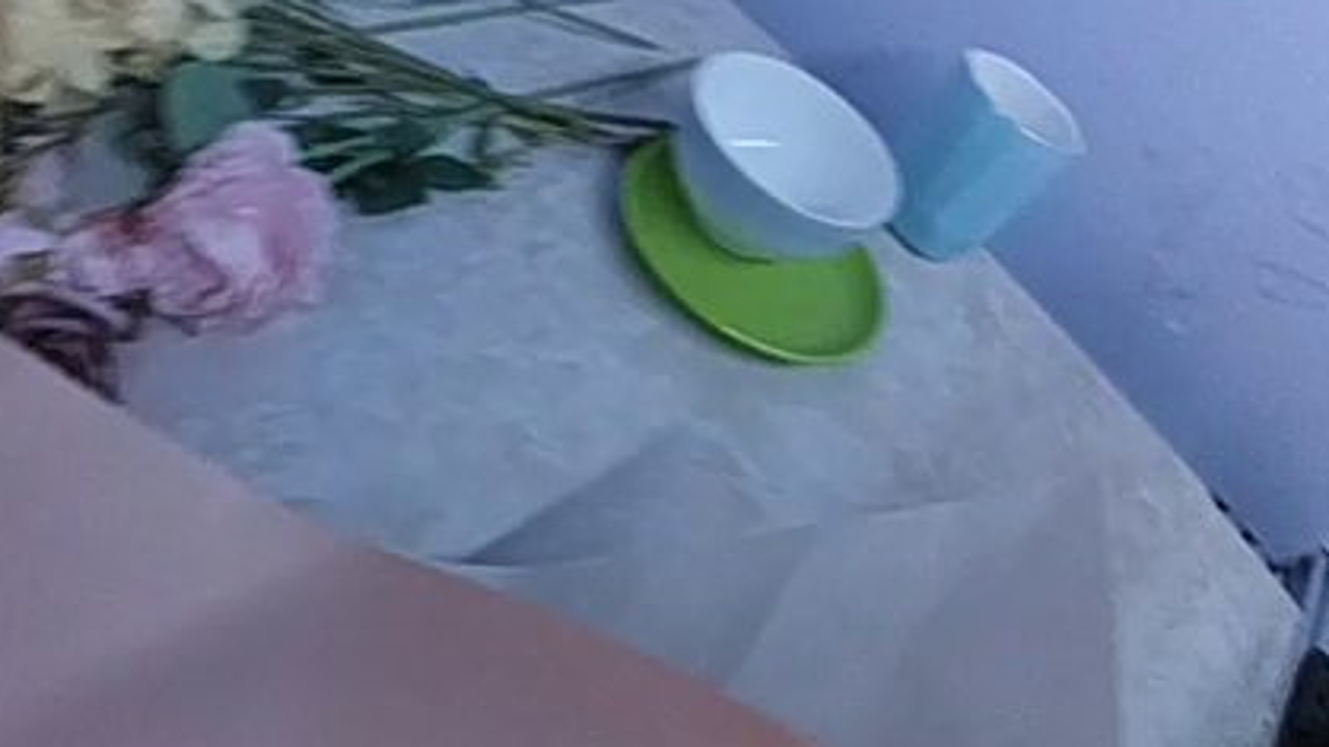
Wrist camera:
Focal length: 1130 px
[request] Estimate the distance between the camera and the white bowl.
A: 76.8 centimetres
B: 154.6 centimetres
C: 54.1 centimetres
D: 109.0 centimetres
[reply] C
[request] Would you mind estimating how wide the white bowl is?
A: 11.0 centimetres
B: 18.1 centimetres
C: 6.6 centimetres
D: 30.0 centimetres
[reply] A
